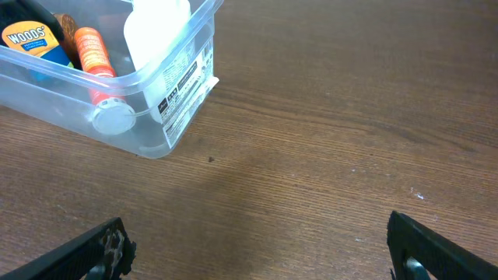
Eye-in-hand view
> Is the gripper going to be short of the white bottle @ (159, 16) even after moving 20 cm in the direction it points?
No
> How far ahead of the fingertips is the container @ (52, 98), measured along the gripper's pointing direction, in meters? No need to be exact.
Estimated 0.11 m.
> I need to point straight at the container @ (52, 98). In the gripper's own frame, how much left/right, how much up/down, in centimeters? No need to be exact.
Move 14 cm to the left and 2 cm up.
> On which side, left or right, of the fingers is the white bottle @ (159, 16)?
I'd say left.
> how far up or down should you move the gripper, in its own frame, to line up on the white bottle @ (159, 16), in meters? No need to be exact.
Move the gripper 0.08 m up.
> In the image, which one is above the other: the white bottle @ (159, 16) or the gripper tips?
In the image, the white bottle @ (159, 16) is above the gripper tips.
